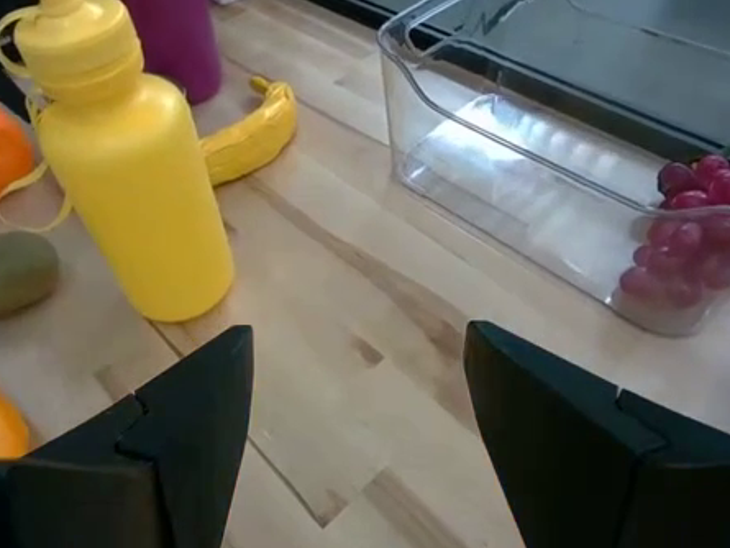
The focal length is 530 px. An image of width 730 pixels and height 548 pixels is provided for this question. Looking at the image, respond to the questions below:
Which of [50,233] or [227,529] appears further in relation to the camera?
[50,233]

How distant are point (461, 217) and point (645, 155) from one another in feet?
0.518

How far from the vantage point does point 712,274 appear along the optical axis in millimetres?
301

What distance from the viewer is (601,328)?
32.1 cm

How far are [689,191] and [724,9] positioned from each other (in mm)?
2537

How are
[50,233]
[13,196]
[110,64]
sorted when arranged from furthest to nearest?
1. [13,196]
2. [50,233]
3. [110,64]

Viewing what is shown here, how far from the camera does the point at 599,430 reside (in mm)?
68

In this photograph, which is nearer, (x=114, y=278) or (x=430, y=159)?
(x=114, y=278)

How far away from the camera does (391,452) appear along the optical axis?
0.906 ft

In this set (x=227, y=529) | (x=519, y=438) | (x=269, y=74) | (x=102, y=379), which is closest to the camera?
(x=519, y=438)

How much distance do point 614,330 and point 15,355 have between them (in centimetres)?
35.8

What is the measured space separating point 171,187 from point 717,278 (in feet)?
0.953

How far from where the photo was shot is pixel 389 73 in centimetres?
34.2

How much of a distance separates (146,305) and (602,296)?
27.5cm

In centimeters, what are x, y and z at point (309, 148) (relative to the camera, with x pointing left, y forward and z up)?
(4.6, 43.1, 10.2)

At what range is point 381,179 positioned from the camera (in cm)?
40.6

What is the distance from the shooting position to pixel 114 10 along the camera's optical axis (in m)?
0.205

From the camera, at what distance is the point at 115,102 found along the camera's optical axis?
0.720 ft

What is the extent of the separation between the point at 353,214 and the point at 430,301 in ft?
0.298

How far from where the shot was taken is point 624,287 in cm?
33.6

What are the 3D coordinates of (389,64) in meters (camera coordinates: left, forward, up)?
(-0.015, 0.336, 0.132)

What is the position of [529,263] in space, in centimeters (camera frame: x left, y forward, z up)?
(-10.5, 35.3, 0.7)

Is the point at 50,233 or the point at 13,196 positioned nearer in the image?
the point at 50,233
